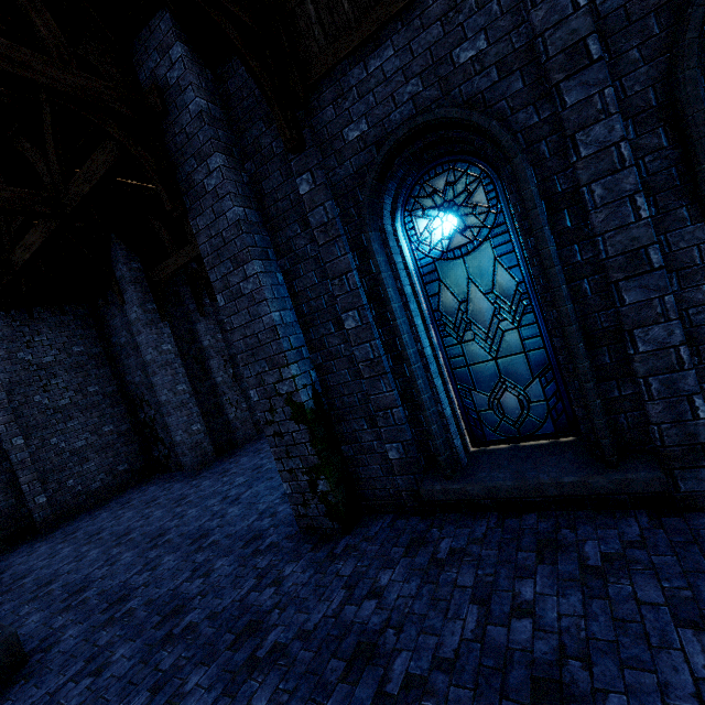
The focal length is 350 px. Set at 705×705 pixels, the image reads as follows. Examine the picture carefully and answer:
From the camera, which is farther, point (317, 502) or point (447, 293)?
point (317, 502)

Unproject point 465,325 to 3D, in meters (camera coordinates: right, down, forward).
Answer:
(1.48, -0.35, 4.61)

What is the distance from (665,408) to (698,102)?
8.53 ft

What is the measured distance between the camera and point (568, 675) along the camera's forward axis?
8.07ft

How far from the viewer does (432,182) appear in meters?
4.44

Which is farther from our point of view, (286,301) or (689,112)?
(286,301)

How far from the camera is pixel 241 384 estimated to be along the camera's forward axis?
14.9m

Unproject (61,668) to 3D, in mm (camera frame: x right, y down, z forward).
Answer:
(-3587, 3886, 4340)

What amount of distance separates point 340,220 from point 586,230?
281 centimetres

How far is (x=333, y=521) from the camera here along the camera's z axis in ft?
17.1

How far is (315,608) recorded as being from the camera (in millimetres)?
3900

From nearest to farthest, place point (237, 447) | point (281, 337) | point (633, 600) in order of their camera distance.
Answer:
1. point (633, 600)
2. point (281, 337)
3. point (237, 447)

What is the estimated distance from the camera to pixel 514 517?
4.30 meters

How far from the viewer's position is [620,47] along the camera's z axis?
311cm

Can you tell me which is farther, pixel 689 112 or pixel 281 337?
pixel 281 337

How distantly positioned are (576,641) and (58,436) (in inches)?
580

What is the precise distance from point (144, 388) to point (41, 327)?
151 inches

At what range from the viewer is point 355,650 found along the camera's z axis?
3.22 metres

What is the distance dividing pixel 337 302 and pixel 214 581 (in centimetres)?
440

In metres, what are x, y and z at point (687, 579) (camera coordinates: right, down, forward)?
(2.71, 1.84, 2.84)

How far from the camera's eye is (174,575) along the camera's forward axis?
564 centimetres

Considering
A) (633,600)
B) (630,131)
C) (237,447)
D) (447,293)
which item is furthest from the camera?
(237,447)

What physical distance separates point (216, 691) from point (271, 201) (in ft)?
18.7
